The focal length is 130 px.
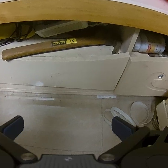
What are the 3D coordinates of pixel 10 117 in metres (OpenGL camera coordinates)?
(-0.260, -0.122, -0.431)

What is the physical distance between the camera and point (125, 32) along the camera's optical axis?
325 mm

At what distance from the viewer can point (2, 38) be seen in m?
0.33

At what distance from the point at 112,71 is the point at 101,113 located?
0.17 metres

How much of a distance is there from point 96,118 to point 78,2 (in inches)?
14.37

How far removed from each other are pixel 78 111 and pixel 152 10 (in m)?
0.38

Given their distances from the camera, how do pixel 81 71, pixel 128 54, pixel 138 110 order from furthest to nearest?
pixel 138 110
pixel 81 71
pixel 128 54

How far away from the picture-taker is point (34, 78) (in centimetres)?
39.3

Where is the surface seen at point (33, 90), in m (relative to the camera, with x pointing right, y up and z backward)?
(-0.175, -0.021, -0.456)

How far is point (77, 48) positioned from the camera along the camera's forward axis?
36.3 cm

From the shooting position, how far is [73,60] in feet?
1.11

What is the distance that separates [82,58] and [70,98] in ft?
0.65

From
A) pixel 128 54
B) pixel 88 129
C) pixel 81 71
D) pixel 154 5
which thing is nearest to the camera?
pixel 154 5

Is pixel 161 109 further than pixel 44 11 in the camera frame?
Yes

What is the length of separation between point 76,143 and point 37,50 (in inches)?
11.91

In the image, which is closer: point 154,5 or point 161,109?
point 154,5

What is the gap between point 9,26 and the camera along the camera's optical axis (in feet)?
1.06

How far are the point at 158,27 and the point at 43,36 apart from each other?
30.5cm

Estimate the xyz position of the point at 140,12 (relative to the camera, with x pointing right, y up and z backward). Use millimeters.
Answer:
(109, 132, -214)

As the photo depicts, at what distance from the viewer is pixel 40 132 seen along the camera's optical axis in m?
0.41

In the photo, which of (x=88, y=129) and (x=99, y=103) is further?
(x=99, y=103)

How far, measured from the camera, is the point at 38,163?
49 mm

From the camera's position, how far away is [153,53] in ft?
1.25
